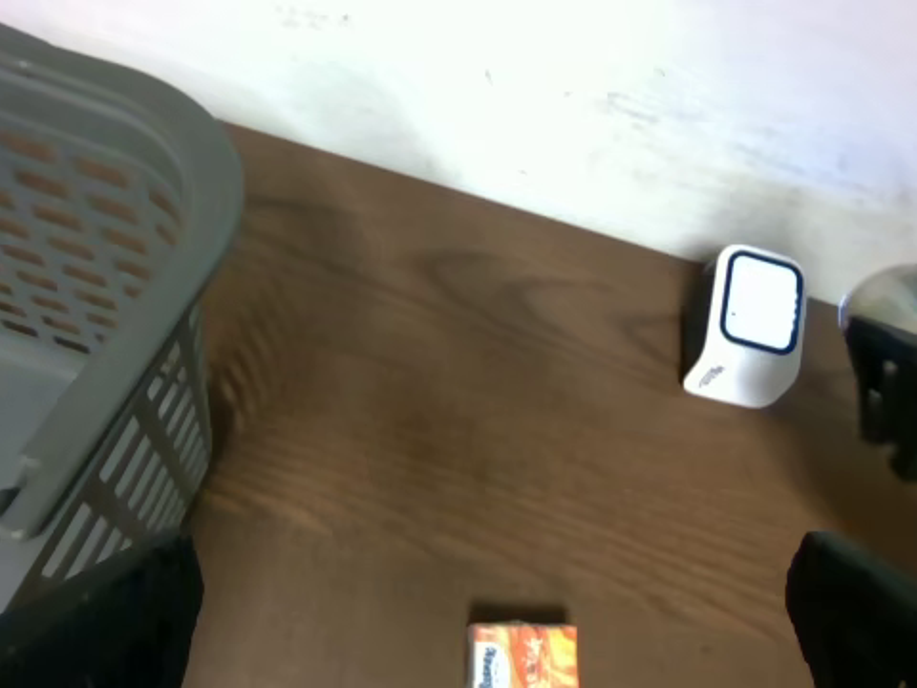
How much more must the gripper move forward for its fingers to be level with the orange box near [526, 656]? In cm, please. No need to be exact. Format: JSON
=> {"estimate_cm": 20}
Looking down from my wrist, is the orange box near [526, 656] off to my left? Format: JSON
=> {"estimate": false}
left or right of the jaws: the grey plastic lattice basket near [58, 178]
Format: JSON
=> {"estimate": "left"}
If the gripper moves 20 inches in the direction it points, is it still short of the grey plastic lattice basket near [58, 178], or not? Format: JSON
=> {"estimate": false}
